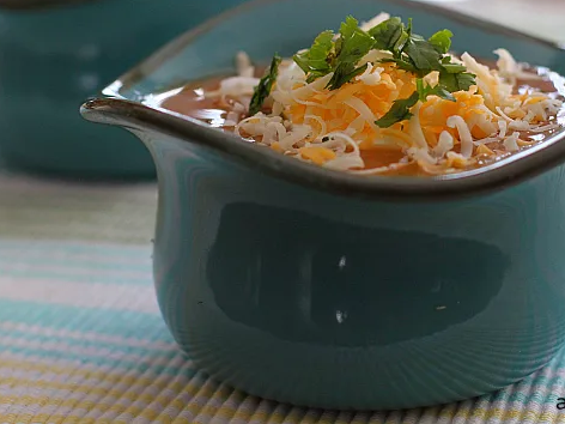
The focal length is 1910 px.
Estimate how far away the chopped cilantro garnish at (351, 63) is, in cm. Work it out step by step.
Edge pixels: (306, 75), (474, 75)
Actual size ≈ 4.4 cm
Size in pixels = 474 - 306 = 168 px
Distance = focal length · actual size / size in pixels = 1910 · 4.4 / 168 = 50.0 cm
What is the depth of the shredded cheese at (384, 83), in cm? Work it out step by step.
Edge pixels: (236, 57), (534, 139)
Actual size ≈ 7.8 cm
Size in pixels = √((534 - 236)² + (139 - 57)²) = 309 px
Distance = focal length · actual size / size in pixels = 1910 · 7.8 / 309 = 48.2 cm
